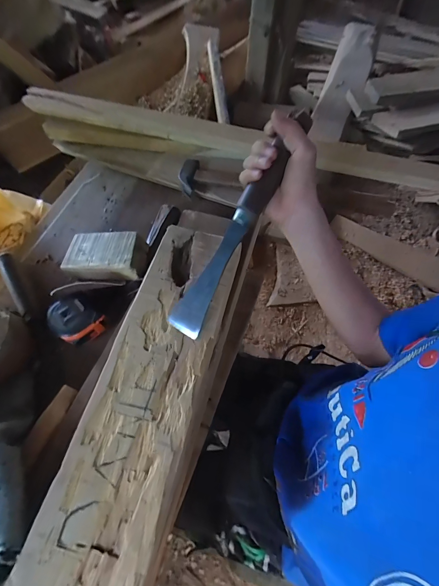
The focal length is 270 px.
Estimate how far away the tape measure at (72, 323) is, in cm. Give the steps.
Opposite edges: (46, 319), (104, 319)
Actual size ≈ 7.6 cm
Size in the image = 104 - 46 = 58 px
Depth = focal length * actual size / size in the image = 270 * 7.6 / 58 = 35.4 cm
